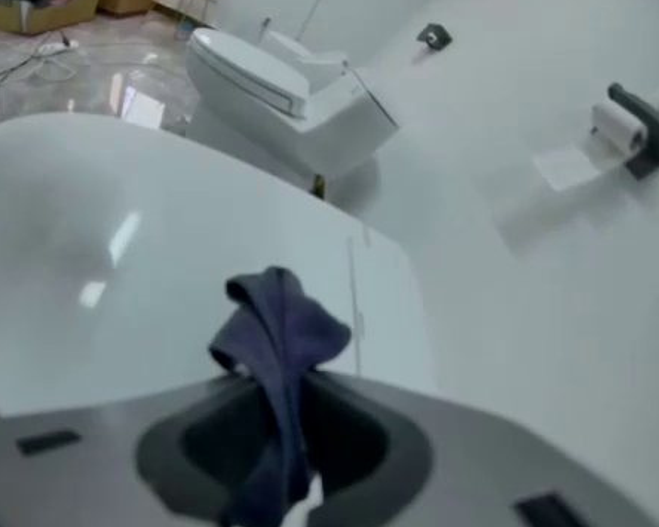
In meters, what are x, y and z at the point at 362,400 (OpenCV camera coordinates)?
(0.014, 0.050, 0.076)

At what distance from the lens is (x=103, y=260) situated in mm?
111

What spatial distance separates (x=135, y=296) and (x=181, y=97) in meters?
1.264

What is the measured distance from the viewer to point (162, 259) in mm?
144

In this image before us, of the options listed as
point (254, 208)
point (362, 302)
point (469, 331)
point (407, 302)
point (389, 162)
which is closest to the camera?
point (254, 208)

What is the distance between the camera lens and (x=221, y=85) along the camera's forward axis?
500 millimetres

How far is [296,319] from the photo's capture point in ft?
0.372

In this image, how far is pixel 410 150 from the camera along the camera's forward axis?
793 mm

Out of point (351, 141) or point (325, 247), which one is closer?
point (325, 247)

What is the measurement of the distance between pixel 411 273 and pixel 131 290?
423 mm

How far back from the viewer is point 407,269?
1.371ft

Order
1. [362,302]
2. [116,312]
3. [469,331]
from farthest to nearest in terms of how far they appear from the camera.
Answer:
[469,331]
[362,302]
[116,312]

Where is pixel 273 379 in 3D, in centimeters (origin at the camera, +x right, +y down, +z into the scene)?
(-2.5, 5.5, 9.6)

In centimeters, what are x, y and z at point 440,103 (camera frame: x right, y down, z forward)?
(45.8, -61.8, 75.4)

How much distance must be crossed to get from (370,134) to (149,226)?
669 millimetres

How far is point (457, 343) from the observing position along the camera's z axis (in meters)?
0.431

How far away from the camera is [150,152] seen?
0.166 m

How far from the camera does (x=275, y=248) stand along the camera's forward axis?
228mm

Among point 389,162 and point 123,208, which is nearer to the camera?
point 123,208

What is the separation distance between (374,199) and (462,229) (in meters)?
0.385

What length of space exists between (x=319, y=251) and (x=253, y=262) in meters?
0.095

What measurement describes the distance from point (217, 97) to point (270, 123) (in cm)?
19.3

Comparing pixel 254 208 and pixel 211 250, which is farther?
pixel 254 208
